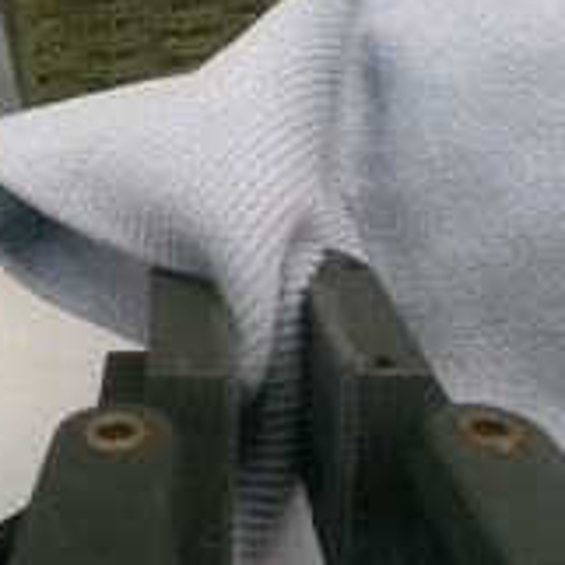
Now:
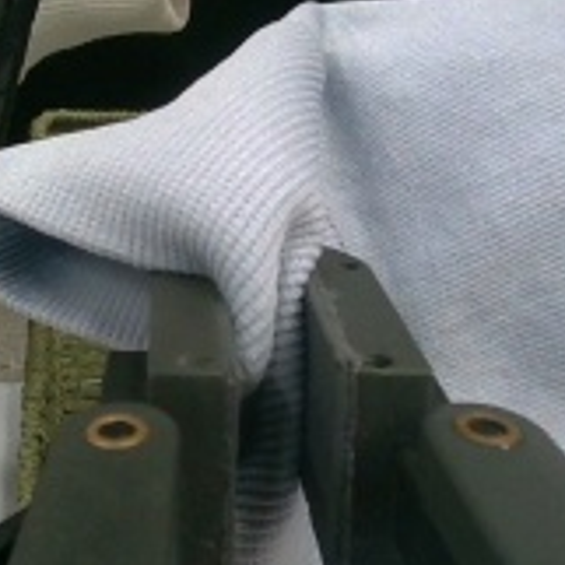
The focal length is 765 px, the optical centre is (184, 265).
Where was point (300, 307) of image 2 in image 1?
moved
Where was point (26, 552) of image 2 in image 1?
on the gripper
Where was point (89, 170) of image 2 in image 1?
moved
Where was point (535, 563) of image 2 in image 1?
on the gripper
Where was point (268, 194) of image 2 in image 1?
moved
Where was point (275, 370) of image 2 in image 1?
moved
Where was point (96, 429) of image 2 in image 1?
on the gripper
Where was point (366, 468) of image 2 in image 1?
on the gripper
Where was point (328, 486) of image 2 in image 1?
on the gripper
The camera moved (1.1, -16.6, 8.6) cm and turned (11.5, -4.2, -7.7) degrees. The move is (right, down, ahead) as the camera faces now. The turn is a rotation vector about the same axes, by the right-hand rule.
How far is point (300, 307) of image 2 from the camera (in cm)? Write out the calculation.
In image 1: it moved, so can't triangulate
Depth ≈ 9.7 cm
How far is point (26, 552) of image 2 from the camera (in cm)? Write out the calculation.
In image 1: it moves with the camera, so can't triangulate
Depth ≈ 5.6 cm
